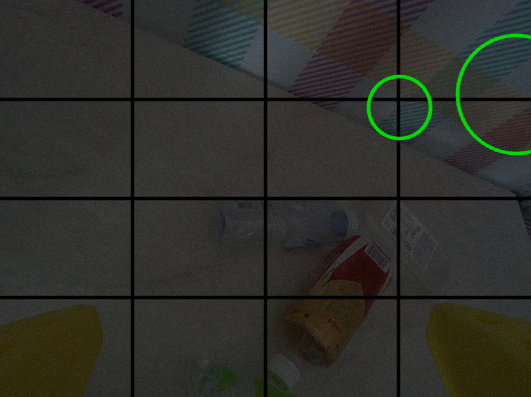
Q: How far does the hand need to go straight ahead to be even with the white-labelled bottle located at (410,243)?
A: 28.5 cm.
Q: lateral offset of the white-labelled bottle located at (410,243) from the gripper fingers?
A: Right 19.5 cm.
